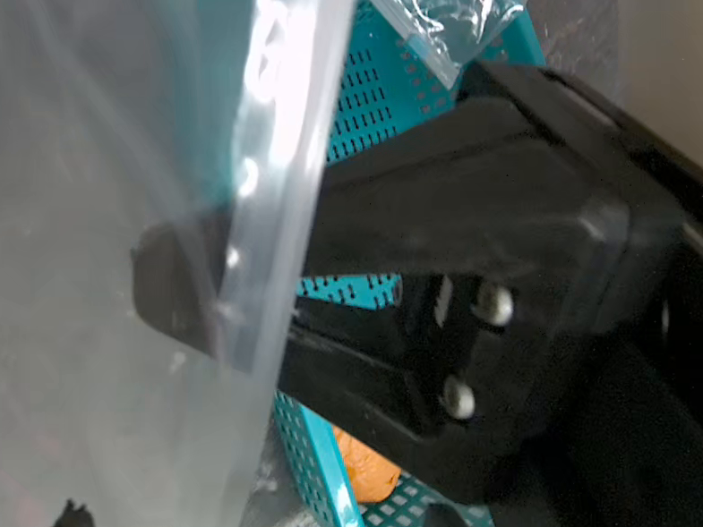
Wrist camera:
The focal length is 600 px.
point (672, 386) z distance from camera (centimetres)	9.9
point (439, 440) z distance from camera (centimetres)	12.1
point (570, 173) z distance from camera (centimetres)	10.2
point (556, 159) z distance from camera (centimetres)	10.4
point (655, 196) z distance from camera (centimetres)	10.2
